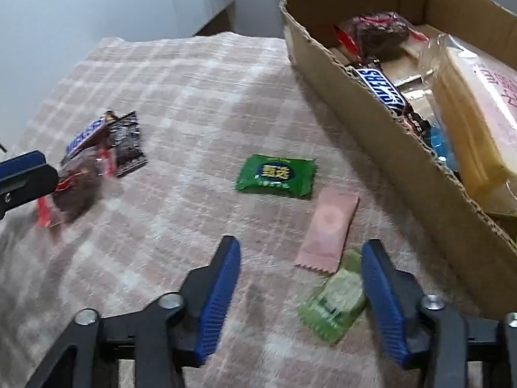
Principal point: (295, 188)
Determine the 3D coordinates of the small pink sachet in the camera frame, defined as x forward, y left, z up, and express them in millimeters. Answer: (147, -12, -40)
